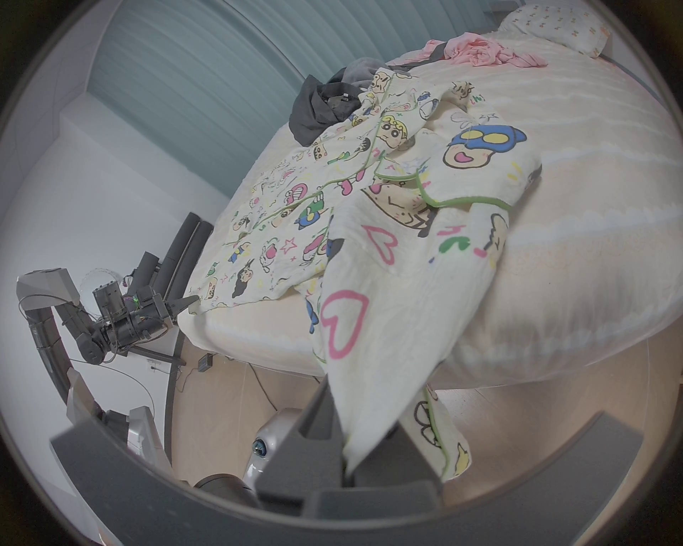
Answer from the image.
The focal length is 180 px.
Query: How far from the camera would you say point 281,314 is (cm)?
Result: 19.7 cm.
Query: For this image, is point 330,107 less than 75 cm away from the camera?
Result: Yep.
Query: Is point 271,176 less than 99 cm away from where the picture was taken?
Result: Yep.
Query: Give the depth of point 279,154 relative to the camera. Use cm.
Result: 60.0 cm.
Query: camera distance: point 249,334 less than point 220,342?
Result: Yep.
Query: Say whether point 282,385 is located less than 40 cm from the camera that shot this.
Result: Nope.
